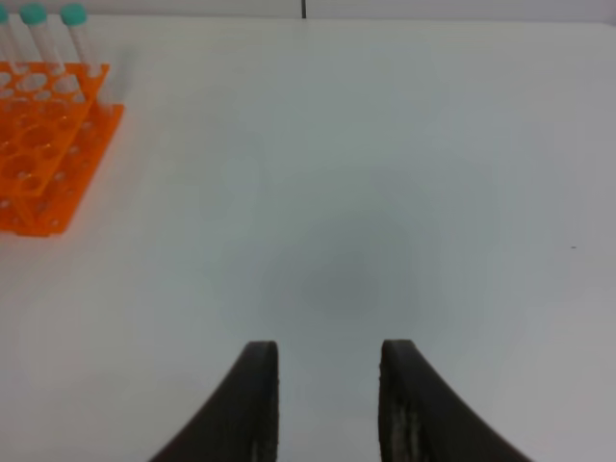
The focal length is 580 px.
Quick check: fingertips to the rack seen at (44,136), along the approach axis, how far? 13.7 in in the pointing direction.
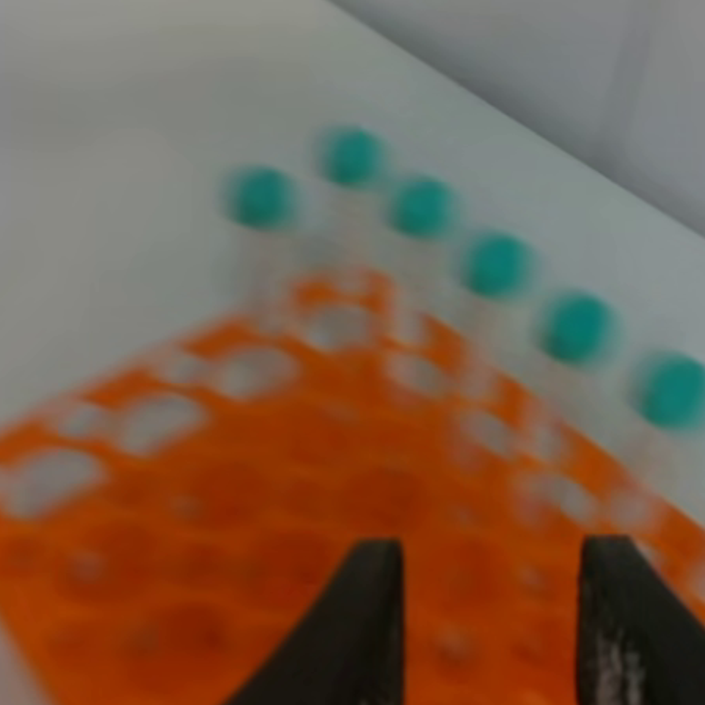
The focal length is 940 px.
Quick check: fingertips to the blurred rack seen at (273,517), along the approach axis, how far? 6.9 in in the pointing direction.
